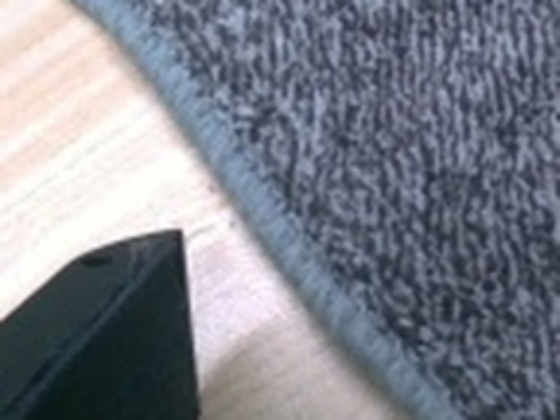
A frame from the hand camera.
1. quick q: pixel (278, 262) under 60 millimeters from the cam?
Nope.
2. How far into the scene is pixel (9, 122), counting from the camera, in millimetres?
133
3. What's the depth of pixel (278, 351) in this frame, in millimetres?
109
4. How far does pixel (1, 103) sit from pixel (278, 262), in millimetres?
50
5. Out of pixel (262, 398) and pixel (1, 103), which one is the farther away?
pixel (1, 103)
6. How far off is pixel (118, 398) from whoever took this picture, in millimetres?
79
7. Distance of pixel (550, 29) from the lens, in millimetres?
114
